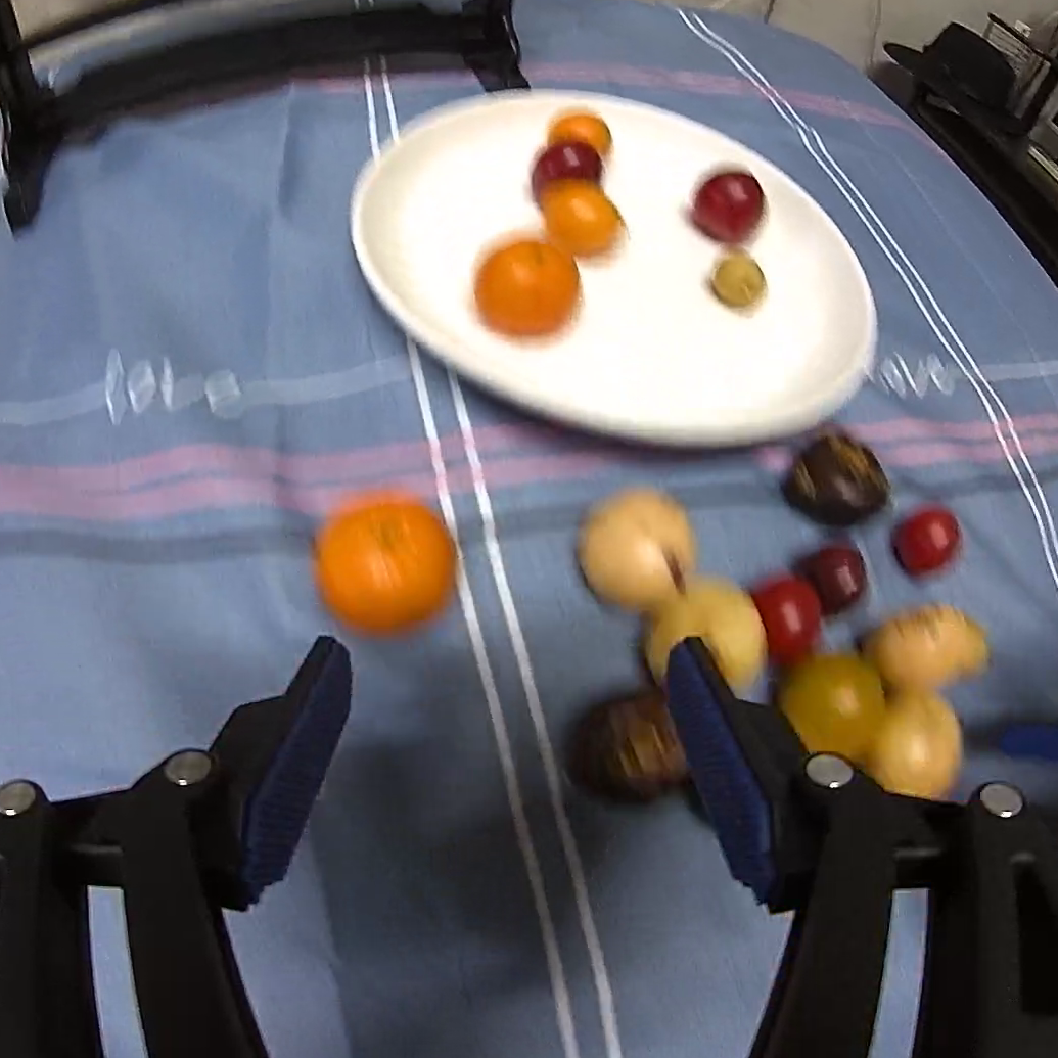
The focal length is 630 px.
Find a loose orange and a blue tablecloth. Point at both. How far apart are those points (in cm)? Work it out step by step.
Loose orange: pixel (384, 562), depth: about 18.1 cm
Blue tablecloth: pixel (47, 654), depth: about 17.6 cm
Offset in the image plane: about 13.5 cm
Depth offset = 18.1 - 17.6 = 0.5 cm
Total distance = sqrt(offset in the image plane^2 + depth offset^2) = sqrt(13.5^2 + 0.5^2) = 13.5 cm
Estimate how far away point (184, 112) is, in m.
0.344
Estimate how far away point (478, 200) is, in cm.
30.2
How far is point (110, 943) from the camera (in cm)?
13.3
